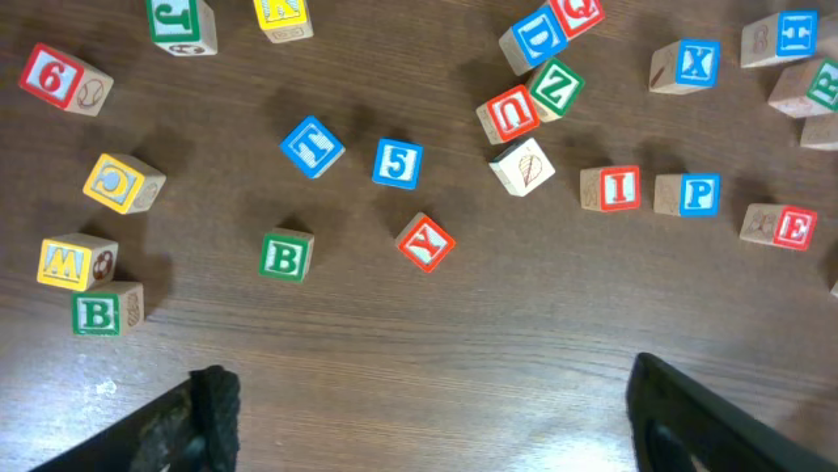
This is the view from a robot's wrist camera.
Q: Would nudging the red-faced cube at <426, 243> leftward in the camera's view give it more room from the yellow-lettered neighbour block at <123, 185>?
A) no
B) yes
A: A)
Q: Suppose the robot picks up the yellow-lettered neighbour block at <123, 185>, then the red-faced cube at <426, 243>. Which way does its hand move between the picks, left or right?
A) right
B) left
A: A)
